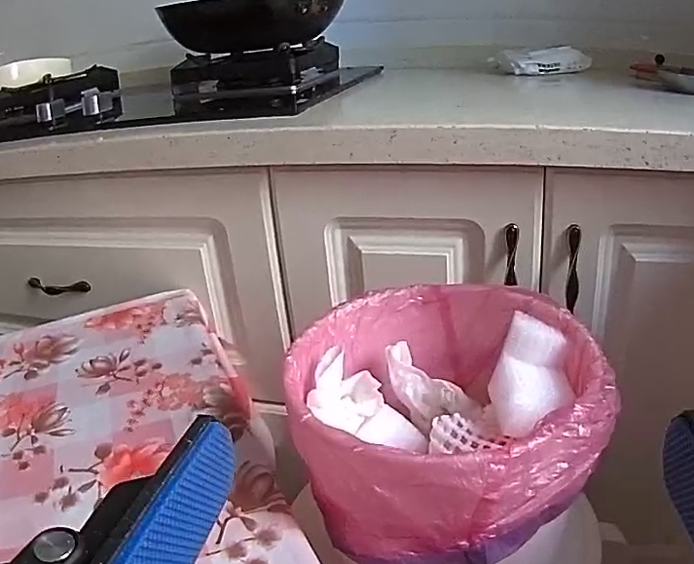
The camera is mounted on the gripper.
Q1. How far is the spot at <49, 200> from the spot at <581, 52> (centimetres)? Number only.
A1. 92.5

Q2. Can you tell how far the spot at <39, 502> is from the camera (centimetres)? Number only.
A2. 41.3

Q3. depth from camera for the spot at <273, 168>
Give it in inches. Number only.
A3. 25.2

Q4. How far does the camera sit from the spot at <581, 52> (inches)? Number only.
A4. 38.9

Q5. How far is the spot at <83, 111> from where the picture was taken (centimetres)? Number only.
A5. 82.8

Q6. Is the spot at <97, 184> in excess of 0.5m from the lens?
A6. Yes.

